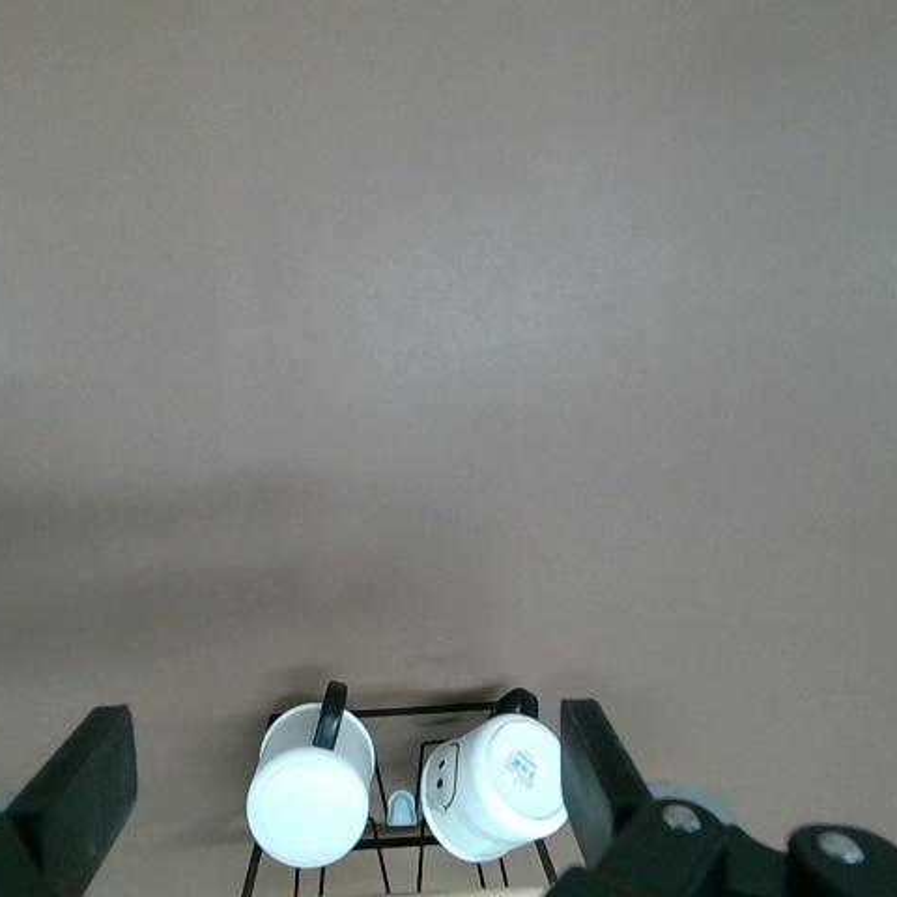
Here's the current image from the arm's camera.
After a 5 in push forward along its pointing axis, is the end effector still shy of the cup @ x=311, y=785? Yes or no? yes
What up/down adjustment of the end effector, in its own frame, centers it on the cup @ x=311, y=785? It's 0.213 m down.
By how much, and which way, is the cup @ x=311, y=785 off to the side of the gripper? Roughly 0.046 m to the left.
